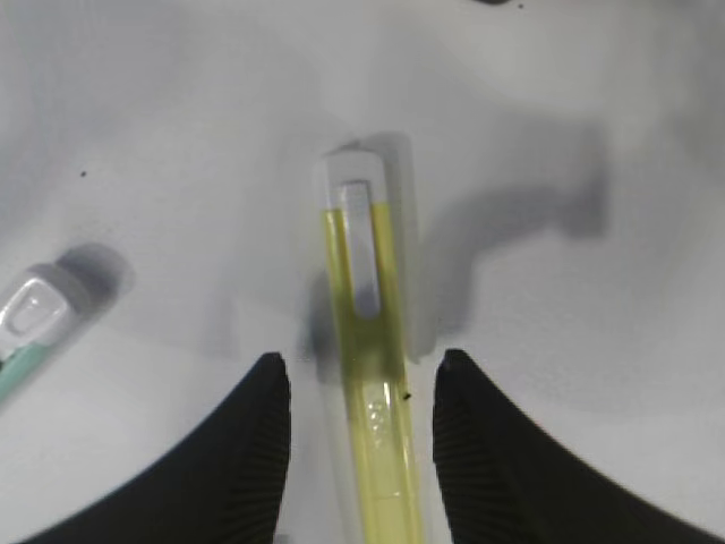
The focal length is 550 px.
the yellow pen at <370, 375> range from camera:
136 mm
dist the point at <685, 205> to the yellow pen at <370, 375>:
87 mm
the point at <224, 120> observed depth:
125 mm
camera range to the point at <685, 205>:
137 mm
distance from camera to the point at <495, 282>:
137 mm
